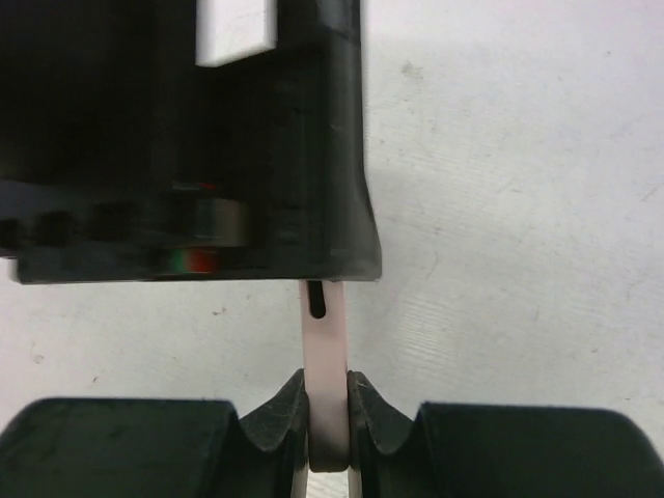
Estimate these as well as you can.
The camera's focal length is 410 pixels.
Judging by eye, pixel x=197, y=366 is 26.8cm from the camera.
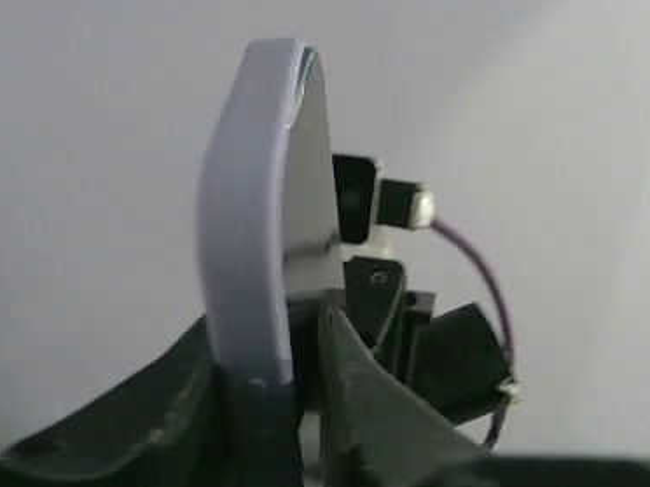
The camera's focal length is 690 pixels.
Judging by eye, pixel x=121, y=388 is 9.5cm from the camera.
